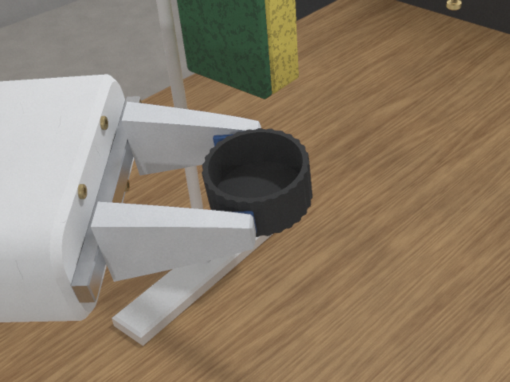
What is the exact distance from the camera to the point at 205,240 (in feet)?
0.76

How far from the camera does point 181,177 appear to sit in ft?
2.11

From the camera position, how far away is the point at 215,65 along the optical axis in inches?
16.29

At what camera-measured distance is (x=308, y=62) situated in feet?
2.60

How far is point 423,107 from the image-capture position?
0.70 m

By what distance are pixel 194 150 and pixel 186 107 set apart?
194 millimetres

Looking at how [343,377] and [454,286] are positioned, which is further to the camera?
[454,286]

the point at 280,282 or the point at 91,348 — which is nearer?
the point at 91,348

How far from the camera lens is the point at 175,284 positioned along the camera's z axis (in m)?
0.52

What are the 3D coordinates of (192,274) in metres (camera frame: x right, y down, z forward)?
(-0.046, 0.061, 0.529)

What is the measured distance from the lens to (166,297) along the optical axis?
0.51 metres

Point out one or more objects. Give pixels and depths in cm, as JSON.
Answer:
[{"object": "cap", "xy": [259, 176], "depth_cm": 25.9}]

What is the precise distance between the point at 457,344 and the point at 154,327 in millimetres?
202

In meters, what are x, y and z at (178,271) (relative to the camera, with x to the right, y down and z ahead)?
(-0.056, 0.059, 0.532)

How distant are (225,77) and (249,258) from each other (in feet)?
0.60

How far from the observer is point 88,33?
2478 millimetres

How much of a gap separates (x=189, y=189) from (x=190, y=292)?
0.08 meters

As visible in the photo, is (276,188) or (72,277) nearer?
(72,277)
